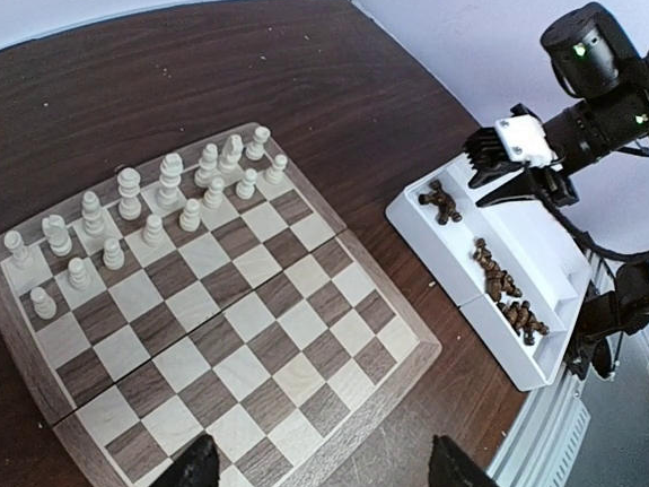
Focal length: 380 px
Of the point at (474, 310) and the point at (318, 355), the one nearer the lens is the point at (318, 355).
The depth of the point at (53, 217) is 204 mm.
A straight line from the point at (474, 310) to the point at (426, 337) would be 87 mm long.
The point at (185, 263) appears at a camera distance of 269 mm.
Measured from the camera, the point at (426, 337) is 327 mm away.
